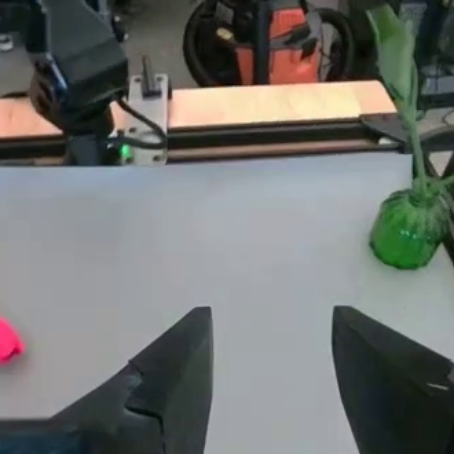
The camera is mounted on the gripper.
A gripper closing on the green vase needs an opening of about 6 centimeters.
The range from the camera to the green vase is 40 centimeters.
